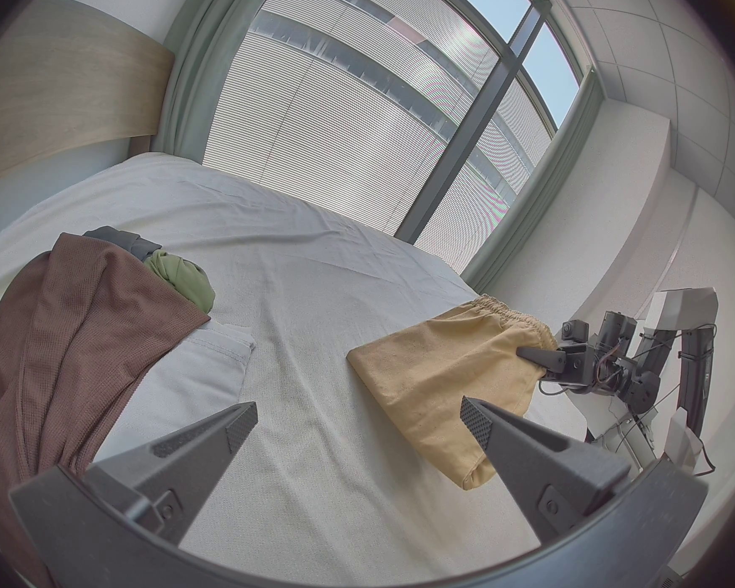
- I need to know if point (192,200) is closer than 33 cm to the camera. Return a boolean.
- False
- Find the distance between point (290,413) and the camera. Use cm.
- Roughly 23.3 cm.
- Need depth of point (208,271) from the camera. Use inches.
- Roughly 13.0 in.
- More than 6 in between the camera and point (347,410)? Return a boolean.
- True
